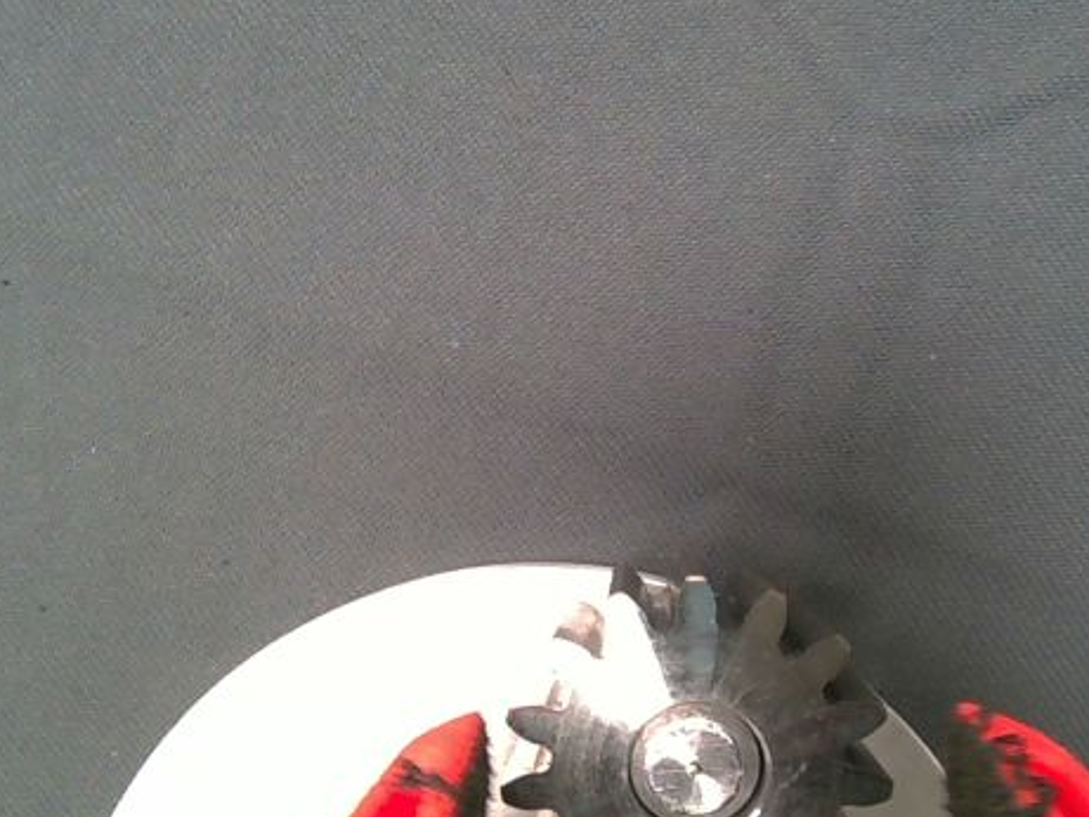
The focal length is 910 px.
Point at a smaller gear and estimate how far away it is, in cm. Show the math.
Pixel: (705, 770)
Opposite edges: (547, 750), (887, 794)
Span in the image = √((887 − 547)² + (794 − 750)²) = 343 px
True span ≈ 3.6 cm
Depth = focal length × true span / span in the image = 910 × 3.6 / 343 = 9.6 cm
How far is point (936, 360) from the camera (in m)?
0.136
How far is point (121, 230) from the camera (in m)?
0.130
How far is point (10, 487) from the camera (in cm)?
13.2
